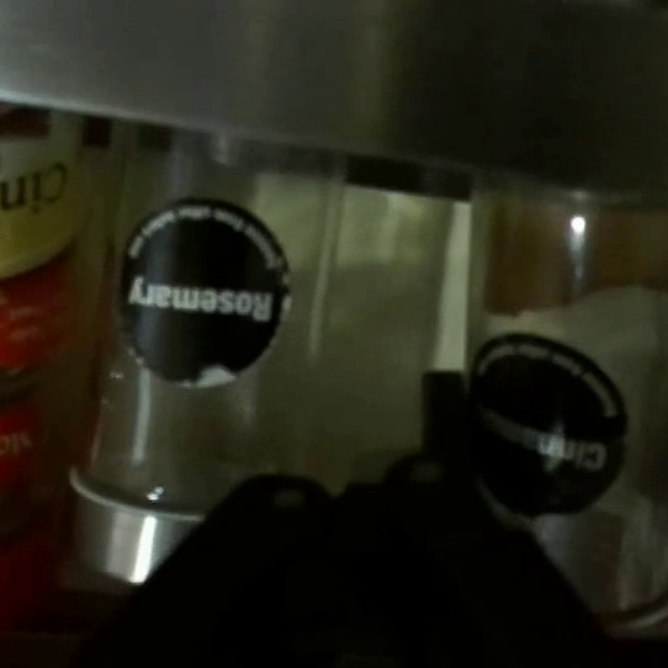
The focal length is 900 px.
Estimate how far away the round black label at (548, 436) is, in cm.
15.3
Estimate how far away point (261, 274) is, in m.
0.151
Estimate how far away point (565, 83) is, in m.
0.120
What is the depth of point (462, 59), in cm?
11.8
